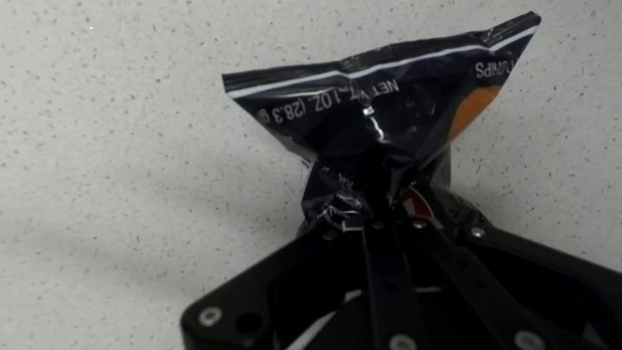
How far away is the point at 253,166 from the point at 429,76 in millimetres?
145

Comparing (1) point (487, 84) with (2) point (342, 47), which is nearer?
(1) point (487, 84)

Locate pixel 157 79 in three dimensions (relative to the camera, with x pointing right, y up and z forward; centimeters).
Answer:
(-9.9, 5.7, 22.3)

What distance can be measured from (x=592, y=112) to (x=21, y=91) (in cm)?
36.6

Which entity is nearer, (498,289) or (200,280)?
(498,289)

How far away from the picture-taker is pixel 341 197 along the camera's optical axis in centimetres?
14.3

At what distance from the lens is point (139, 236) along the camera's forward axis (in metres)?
0.255

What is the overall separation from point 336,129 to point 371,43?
0.371 feet

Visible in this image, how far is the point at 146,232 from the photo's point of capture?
9.98 inches

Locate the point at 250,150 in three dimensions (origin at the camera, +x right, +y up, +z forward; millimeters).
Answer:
(-43, 13, 237)

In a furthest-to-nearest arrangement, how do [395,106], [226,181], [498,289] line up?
[226,181] > [395,106] > [498,289]

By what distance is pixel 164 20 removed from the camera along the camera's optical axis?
0.697ft

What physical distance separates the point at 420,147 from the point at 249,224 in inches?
6.14

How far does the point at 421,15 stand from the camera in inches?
8.39

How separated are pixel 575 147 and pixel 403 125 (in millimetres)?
180

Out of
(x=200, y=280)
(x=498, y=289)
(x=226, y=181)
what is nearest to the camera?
(x=498, y=289)

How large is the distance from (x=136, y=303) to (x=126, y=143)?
0.125 m

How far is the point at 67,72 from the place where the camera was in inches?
8.68

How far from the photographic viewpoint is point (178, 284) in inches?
10.50

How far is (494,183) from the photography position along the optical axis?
0.245m

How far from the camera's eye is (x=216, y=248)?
0.258 meters

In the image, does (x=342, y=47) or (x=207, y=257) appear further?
(x=207, y=257)

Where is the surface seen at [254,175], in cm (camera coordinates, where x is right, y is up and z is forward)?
(-4.1, -0.3, 24.2)
